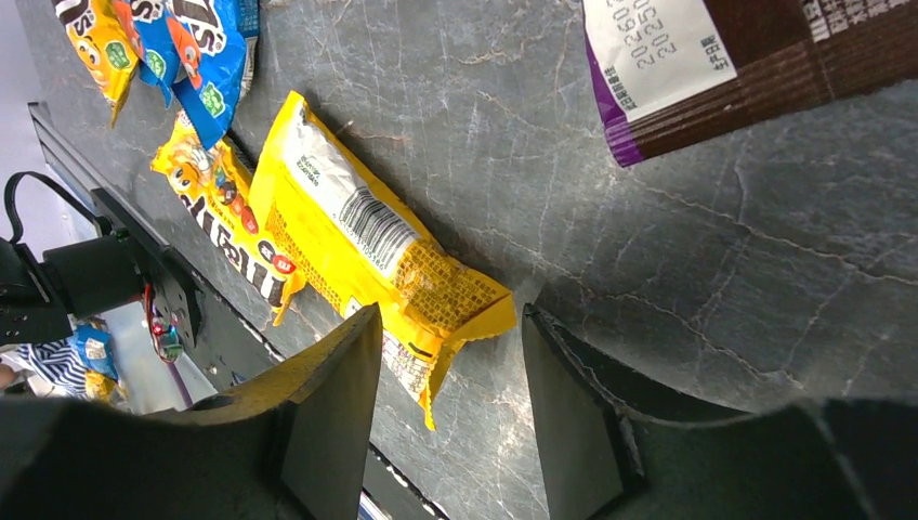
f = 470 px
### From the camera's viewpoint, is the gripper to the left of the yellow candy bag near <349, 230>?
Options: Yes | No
No

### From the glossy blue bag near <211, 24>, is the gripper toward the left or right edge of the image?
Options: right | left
right

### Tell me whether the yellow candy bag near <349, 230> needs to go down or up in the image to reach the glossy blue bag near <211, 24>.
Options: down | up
up

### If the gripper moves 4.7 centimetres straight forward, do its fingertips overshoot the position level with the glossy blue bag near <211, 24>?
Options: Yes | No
No

